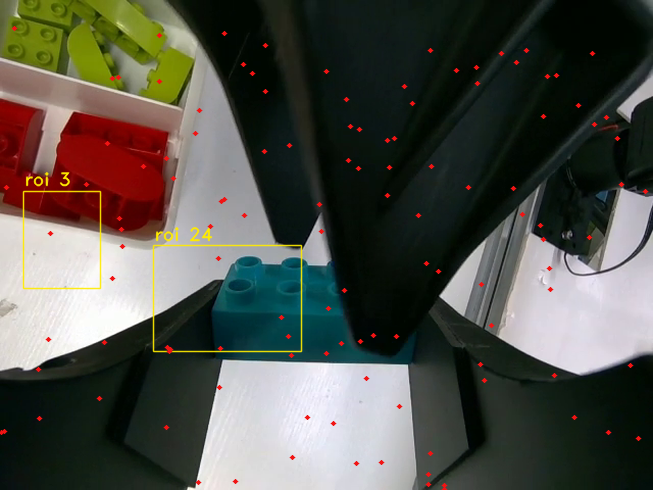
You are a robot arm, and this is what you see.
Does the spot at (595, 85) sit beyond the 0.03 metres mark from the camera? Yes.
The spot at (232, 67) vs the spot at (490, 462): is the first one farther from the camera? Yes.
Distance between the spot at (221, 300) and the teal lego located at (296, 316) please Around 0.025 metres, point to point.
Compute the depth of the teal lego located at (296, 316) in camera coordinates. 0.122 metres or so.
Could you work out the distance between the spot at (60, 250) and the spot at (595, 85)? Best guess: 0.329 metres.
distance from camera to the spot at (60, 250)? The camera is 0.290 metres from the spot at (60, 250).
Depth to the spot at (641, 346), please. I'd estimate 0.514 metres.
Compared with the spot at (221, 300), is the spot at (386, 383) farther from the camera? Yes.
